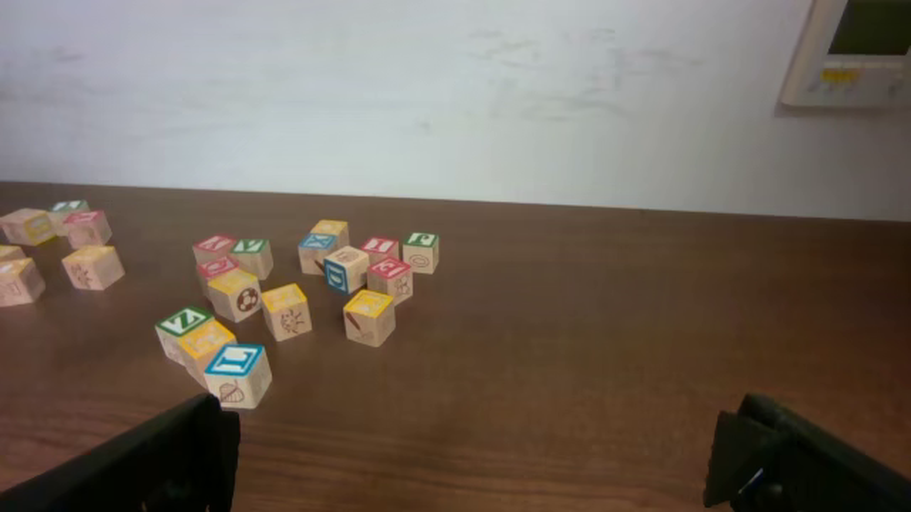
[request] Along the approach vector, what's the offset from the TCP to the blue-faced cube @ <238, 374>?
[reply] The fingertips would come level with the blue-faced cube @ <238, 374> after a forward move of 165 mm.
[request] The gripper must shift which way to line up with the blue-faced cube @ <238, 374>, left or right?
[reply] With respect to the fingers, the blue-faced cube @ <238, 374> is located on the left.
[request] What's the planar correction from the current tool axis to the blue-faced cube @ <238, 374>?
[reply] The sideways and vertical offset from the gripper's axis to the blue-faced cube @ <238, 374> is 139 mm left and 123 mm down.
